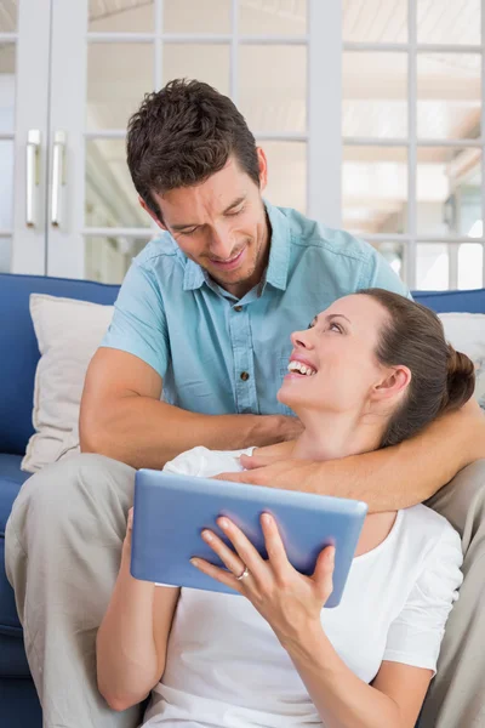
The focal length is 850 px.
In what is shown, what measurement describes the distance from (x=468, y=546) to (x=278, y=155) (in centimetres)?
877

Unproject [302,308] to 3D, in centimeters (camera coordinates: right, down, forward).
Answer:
(13, -12, 179)

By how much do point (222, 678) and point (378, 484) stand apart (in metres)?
0.35

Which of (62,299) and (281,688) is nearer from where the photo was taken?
(281,688)

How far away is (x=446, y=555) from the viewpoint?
119 centimetres

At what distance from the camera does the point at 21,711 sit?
1.60m

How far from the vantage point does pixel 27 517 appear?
1289mm

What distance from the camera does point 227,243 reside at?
1557 millimetres

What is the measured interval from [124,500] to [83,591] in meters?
0.15

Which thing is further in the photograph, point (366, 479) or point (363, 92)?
point (363, 92)

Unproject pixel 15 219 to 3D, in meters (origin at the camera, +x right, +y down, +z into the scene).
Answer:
(-0.79, -0.50, 2.96)

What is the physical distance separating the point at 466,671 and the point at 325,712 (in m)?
0.25

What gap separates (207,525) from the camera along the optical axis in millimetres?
912

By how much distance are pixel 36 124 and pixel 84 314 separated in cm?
105

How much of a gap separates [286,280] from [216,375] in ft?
0.82

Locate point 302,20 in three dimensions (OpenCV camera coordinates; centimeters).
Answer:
(36, -209, 516)

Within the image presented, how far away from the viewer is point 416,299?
238cm

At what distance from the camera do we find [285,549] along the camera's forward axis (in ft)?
3.01

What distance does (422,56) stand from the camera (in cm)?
691

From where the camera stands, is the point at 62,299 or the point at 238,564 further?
the point at 62,299

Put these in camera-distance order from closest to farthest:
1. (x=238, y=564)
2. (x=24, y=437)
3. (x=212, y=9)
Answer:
(x=238, y=564)
(x=24, y=437)
(x=212, y=9)

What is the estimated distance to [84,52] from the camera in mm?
3039

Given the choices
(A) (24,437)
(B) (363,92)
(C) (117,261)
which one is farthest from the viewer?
(C) (117,261)
